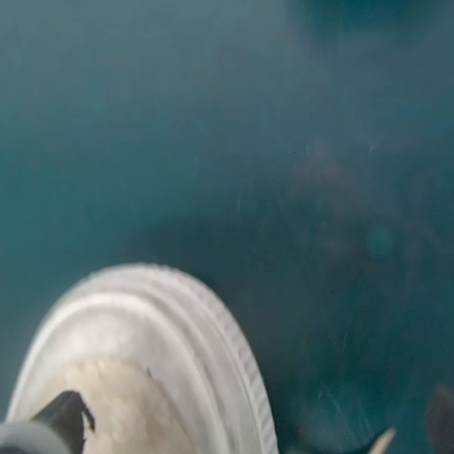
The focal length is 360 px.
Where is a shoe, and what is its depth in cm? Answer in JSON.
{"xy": [141, 342], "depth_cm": 12.4}
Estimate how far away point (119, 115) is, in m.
0.215
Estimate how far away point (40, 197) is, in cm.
21.0
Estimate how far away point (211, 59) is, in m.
0.212
